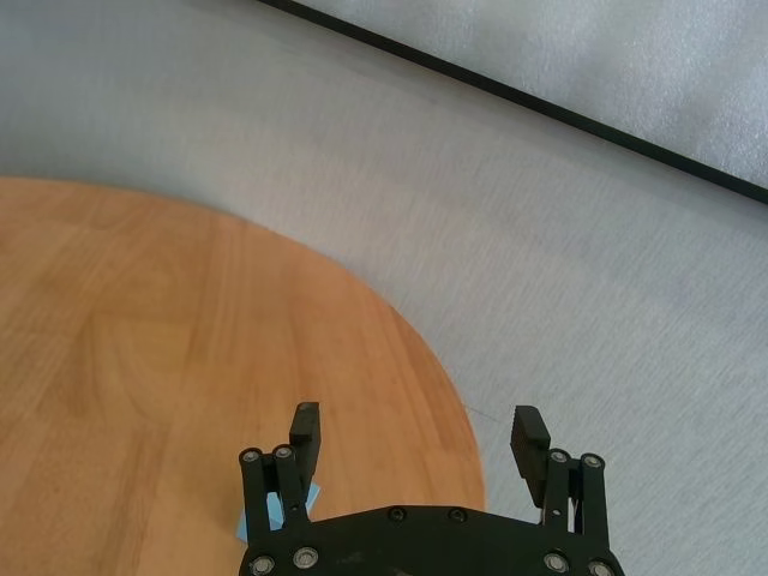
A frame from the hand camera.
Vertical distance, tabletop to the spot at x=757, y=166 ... 10.3 inches
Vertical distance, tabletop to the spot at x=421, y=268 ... 1.3 inches
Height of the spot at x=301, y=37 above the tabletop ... 8.7 inches
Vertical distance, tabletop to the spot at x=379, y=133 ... 6.3 inches
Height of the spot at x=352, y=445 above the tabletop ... 0.0 inches
